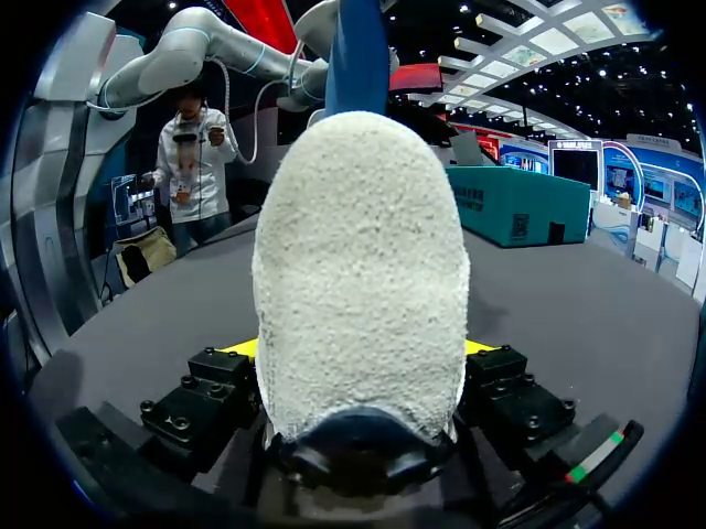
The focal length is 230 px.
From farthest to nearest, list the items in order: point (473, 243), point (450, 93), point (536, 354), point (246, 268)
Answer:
1. point (450, 93)
2. point (473, 243)
3. point (246, 268)
4. point (536, 354)

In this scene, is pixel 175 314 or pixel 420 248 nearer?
pixel 420 248

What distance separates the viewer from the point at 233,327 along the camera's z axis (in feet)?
0.585

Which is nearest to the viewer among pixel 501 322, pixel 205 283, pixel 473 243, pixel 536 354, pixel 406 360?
pixel 406 360

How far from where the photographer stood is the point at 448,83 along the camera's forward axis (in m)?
4.260

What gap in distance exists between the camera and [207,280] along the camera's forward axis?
274mm

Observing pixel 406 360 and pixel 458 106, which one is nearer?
pixel 406 360

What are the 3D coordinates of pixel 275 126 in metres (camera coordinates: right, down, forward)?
(-0.930, -1.437, 2.243)

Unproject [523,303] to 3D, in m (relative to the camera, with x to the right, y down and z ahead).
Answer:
(0.169, 0.051, 0.191)

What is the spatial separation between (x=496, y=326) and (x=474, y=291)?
65mm

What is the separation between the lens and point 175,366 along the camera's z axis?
12.2 cm

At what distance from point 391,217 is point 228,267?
0.331 m

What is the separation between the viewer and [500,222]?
1.173 ft

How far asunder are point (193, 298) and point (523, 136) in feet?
24.296

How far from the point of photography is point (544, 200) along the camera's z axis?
323 mm

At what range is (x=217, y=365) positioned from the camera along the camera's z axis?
0.065 meters

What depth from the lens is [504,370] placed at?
0.209 ft

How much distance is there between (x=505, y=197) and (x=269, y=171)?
2.541 meters

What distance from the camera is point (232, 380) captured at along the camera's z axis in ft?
0.203

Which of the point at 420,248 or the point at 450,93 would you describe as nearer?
the point at 420,248

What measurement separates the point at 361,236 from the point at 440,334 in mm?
34

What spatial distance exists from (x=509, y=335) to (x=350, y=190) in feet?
0.574

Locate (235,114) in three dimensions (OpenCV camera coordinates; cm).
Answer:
(-148.8, -170.1, 219.4)
